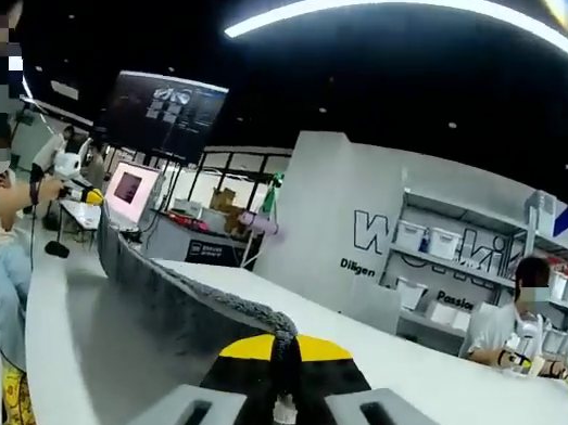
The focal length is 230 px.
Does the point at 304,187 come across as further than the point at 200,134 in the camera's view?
Yes

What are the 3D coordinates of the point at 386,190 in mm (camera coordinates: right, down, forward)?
(1287, -293, 2696)

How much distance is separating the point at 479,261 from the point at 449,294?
0.536 meters

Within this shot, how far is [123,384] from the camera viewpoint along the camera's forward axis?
0.208 meters

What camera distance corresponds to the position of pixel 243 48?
2098 mm

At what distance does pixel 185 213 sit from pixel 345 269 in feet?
7.248

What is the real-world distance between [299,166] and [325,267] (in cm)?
142.7

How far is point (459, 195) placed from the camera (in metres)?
2.182

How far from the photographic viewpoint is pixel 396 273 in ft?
7.760

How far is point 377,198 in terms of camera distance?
2.724 meters

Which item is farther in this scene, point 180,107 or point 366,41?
point 366,41

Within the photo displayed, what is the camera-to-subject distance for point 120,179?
0.839m

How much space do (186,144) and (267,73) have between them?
222.6 cm

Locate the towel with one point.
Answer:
(181, 304)

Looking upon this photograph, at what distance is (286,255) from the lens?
2974 millimetres

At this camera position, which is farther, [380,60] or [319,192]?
[319,192]

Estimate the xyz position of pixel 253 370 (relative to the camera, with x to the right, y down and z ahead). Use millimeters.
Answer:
(-11, 57, 68)

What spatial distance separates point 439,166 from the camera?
7.873ft
